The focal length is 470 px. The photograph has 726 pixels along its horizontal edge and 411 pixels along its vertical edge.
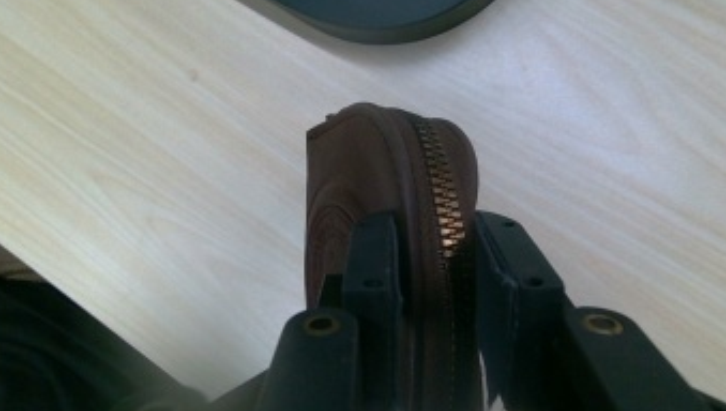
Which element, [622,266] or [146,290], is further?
[146,290]

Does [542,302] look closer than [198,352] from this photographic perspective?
Yes

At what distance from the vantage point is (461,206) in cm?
9.7

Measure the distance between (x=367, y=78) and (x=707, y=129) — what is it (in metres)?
0.156

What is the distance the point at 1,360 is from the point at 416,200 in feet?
1.145

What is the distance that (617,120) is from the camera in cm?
20.5

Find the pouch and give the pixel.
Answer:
[392,195]

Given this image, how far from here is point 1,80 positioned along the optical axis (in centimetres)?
27.8

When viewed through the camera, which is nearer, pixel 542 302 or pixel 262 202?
pixel 542 302

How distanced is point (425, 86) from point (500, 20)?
0.045 meters

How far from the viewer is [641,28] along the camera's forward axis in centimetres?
19.9

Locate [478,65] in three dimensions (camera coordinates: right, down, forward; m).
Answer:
(0.054, -0.065, 0.217)

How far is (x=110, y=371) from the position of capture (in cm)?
30.2

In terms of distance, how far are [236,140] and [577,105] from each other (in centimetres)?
16.8

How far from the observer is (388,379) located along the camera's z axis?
76 millimetres

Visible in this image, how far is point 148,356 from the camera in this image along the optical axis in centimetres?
27.1

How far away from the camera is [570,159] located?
0.211 meters

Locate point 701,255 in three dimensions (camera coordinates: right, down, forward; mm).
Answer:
(155, 23, 202)
